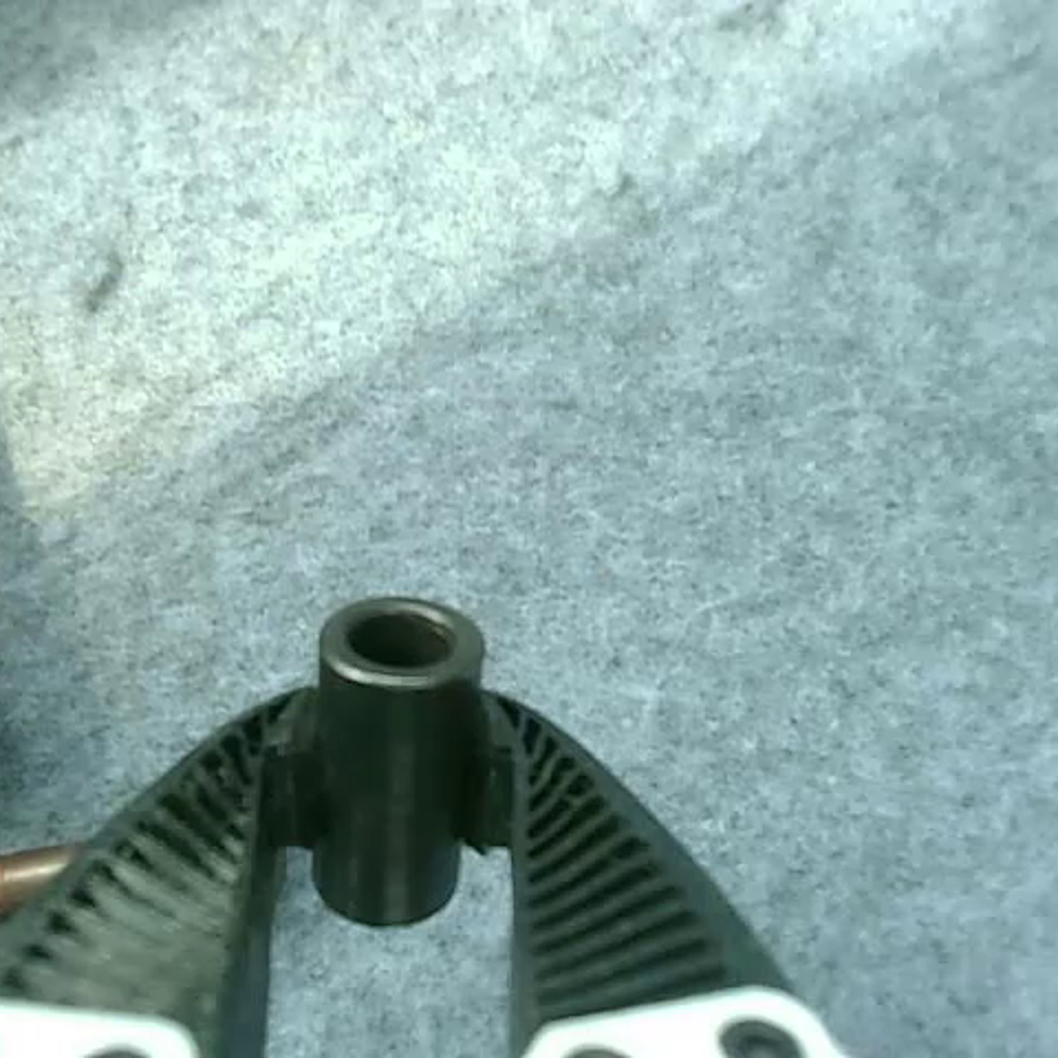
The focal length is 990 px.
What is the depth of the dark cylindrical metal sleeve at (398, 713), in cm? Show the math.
True span ≈ 3.9 cm
Edge pixels: (398, 600), (398, 922)
Span in pixels = 922 - 600 = 322 px
Distance = focal length · true span / span in pixels = 990 · 3.9 / 322 = 12.0 cm
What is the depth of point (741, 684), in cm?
16.7
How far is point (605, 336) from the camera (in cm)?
18.2
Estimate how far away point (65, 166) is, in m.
0.20
